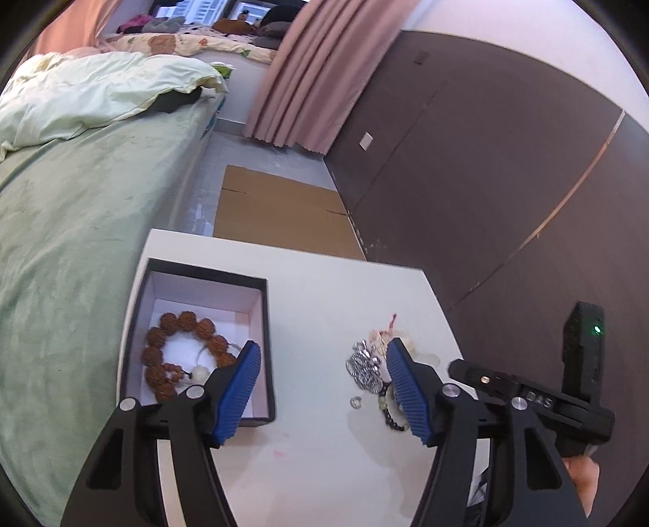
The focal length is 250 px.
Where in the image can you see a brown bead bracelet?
(178, 325)

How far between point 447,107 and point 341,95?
0.786 m

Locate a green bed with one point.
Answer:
(73, 211)

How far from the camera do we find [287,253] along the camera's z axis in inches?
12.88

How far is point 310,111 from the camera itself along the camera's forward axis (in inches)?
54.73

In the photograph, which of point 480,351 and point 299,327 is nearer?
point 299,327

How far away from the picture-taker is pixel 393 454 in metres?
0.200

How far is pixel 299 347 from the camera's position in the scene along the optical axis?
245mm

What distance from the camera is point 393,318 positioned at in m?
0.334

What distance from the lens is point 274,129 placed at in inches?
56.05

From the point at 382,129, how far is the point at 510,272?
0.986 meters

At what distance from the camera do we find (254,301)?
0.729ft

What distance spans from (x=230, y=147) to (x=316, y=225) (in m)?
0.786

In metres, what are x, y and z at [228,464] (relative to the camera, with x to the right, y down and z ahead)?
(-0.076, 0.158, 0.139)

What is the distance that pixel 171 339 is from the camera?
7.26 inches

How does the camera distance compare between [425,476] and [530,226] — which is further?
[530,226]

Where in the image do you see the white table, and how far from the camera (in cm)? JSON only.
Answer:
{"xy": [316, 291], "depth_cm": 30.7}

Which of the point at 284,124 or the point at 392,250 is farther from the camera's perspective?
the point at 284,124

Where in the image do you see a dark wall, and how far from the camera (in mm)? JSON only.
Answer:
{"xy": [486, 161], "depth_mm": 660}

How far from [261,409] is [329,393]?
0.089m

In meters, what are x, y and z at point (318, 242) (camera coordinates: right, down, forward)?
(-0.028, -0.091, 1.109)

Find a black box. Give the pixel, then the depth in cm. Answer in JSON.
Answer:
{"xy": [265, 320], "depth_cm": 18.6}
